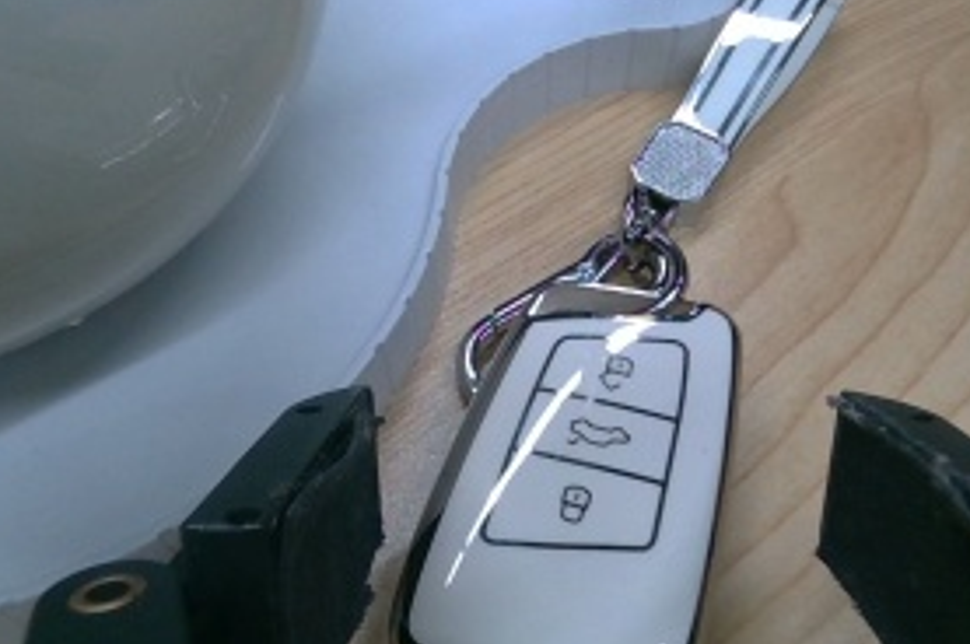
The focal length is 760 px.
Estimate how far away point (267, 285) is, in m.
0.125
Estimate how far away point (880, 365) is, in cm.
13.9
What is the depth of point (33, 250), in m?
0.079
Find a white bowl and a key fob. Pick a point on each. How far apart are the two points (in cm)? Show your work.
White bowl: at (29, 117), depth ≈ 6.8 cm
Key fob: at (558, 565), depth ≈ 9.9 cm
Offset across the image ≈ 6.8 cm
Depth offset = 9.9 - 6.8 = 3.1 cm
Straight-line distance = sqrt(offset across the image^2 + depth offset^2) = sqrt(6.8^2 + 3.1^2) = 7.5 cm
